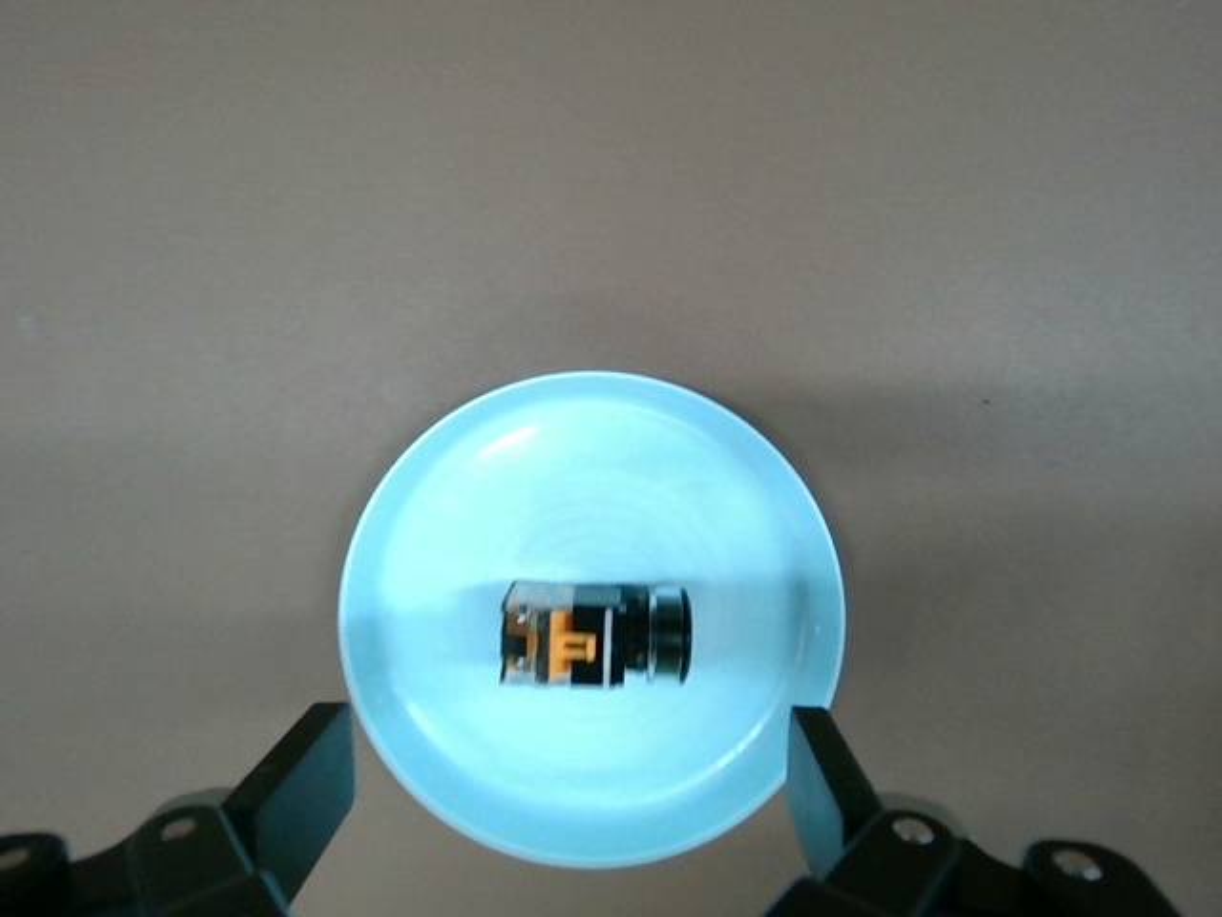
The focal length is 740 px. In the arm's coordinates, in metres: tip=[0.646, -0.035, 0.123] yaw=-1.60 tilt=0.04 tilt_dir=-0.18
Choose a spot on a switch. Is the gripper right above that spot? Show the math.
Switch: at (592, 640)
Where the gripper would land: (585, 637)
Gap right in the image: about 0.003 m
Gap up in the image: about -0.001 m
Image right, in the arm's axes = (cos(yaw), sin(yaw)) = (cos(-1.60), sin(-1.60)) = (-0.029, -1.000)
Image up, in the arm's axes = (-sin(yaw), cos(yaw)) = (1.000, -0.029)
Move = gap right * image right + gap up * image up = 0.003 * (-0.029, -1.000) + (-0.001) * (1.000, -0.029) = (-0.001, -0.003) m
New position = tip + move = (0.646, -0.035) + (-0.001, -0.003) = (0.645, -0.038) m
Distance to move = sqrt((-0.001)^2 + (-0.003)^2) = 0.003 m
Lined up (within 0.02 m)? 0.003 < 0.02, so yes
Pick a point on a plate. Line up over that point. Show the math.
Plate: at (592, 480)
Where the gripper would land: (585, 637)
Gap right in the image: about 0.002 m
Gap up in the image: about 0.052 m
Image right, in the arm's axes = (cos(yaw), sin(yaw)) = (cos(-1.60), sin(-1.60)) = (-0.029, -1.000)
Image up, in the arm's axes = (-sin(yaw), cos(yaw)) = (1.000, -0.029)
Move = gap right * image right + gap up * image up = 0.002 * (-0.029, -1.000) + 0.052 * (1.000, -0.029) = (0.052, -0.004) m
New position = tip + move = (0.646, -0.035) + (0.052, -0.004) = (0.698, -0.039) m
Distance to move = sqrt(0.052^2 + (-0.004)^2) = 0.052 m
Lined up to begin with (within 0.02 m)? 0.052 >= 0.02, so no
